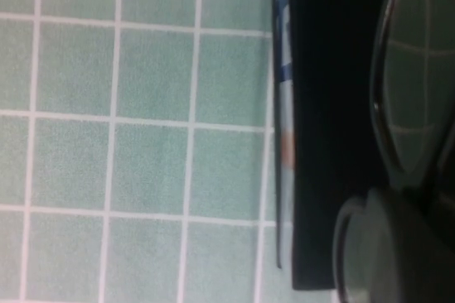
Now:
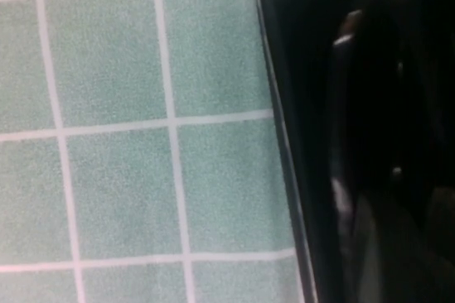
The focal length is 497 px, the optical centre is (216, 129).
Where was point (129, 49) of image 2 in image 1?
out of view
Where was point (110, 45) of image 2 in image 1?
out of view
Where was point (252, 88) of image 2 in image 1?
[256, 15]
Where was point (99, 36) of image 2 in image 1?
out of view
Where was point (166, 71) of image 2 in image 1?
out of view
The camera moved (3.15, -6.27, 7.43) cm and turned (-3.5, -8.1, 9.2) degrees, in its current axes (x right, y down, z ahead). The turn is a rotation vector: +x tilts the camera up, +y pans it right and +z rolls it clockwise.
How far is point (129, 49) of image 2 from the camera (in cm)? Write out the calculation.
Same point in image 1: out of view, so can't triangulate
Depth ≈ 16.7 cm
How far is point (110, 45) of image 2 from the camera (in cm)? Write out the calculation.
Same point in image 1: out of view, so can't triangulate
Depth ≈ 16.8 cm
